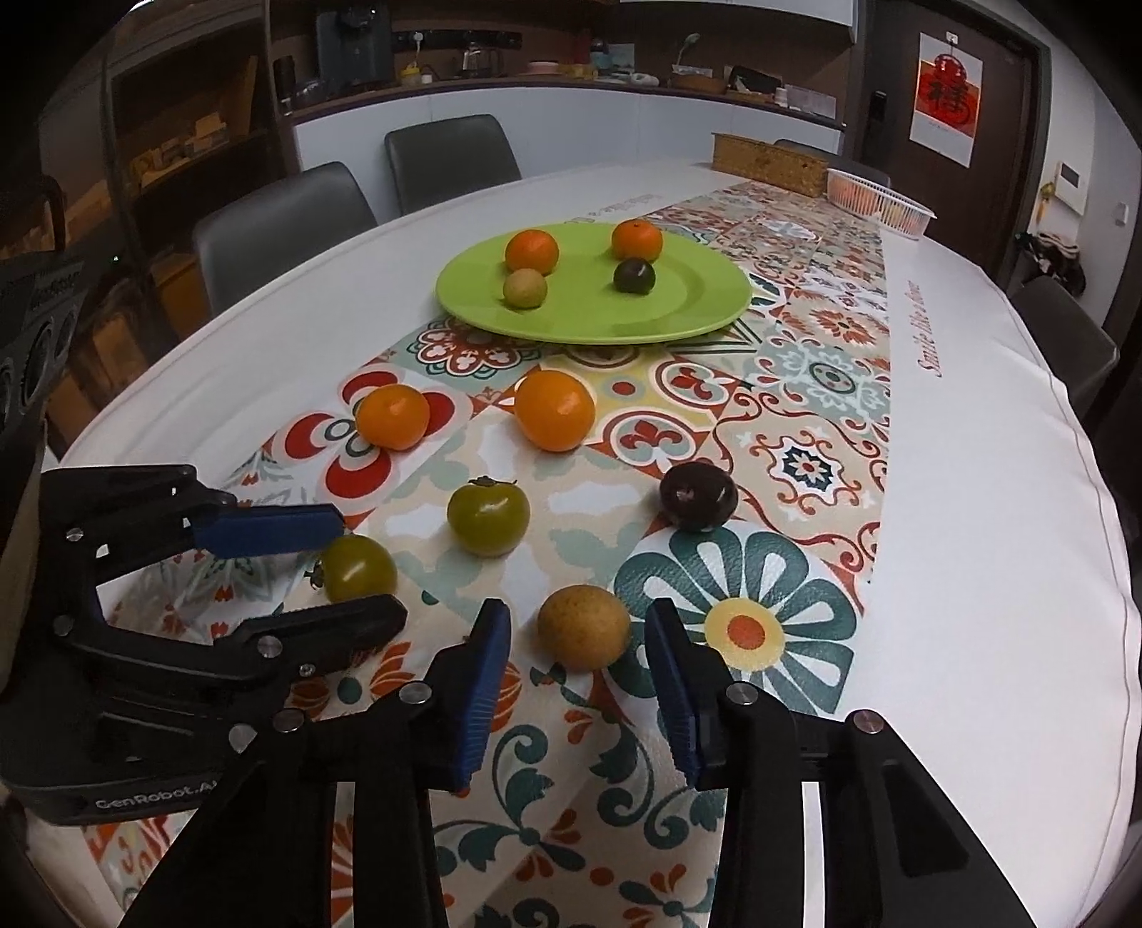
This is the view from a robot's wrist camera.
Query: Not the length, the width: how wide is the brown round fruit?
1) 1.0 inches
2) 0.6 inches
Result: 1
